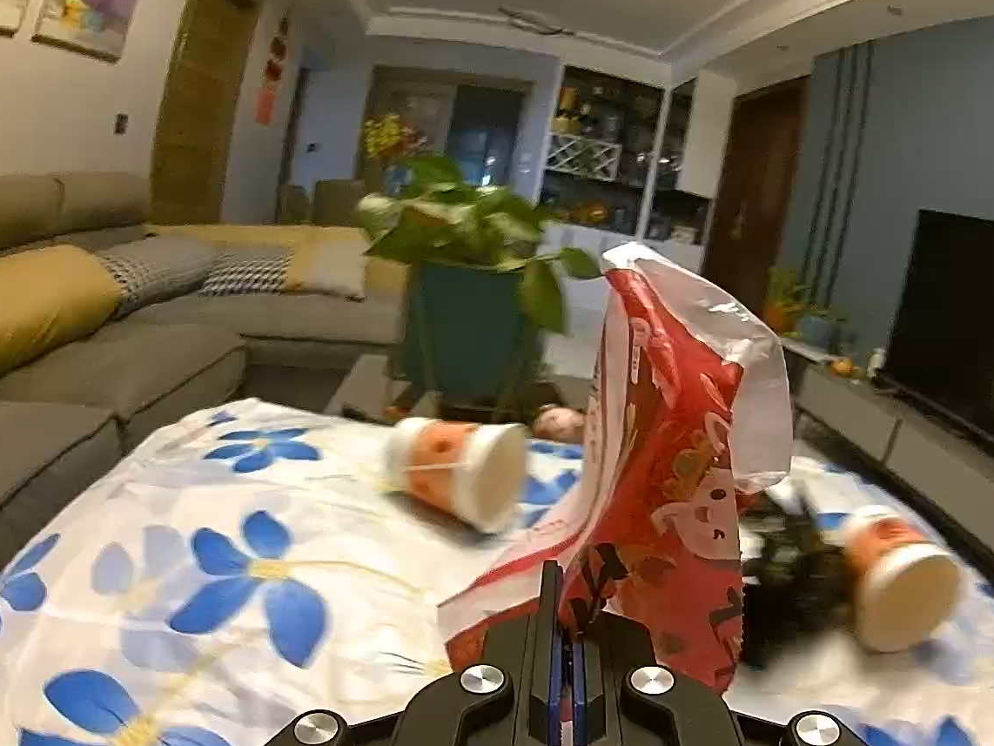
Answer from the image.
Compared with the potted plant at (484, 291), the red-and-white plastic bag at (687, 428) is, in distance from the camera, closer.
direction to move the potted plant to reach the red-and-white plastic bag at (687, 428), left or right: right
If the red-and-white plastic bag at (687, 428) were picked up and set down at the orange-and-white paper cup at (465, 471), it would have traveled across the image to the left.
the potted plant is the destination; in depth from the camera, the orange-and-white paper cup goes farther
